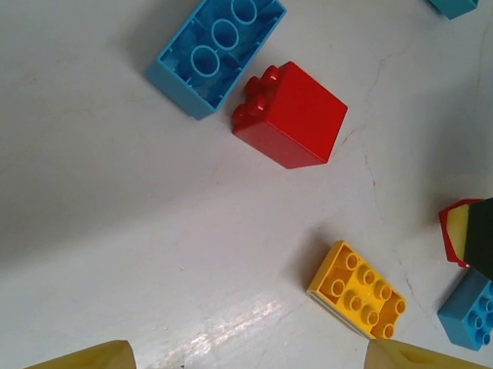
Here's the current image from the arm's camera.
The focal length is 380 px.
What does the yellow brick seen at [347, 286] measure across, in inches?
1.3 in

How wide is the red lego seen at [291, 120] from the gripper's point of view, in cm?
4.9 cm

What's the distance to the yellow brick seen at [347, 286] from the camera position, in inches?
8.0 in

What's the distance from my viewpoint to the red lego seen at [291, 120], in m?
0.169 m

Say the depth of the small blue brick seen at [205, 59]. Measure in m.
0.162 m

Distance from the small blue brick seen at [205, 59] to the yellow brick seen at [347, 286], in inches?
5.2 in

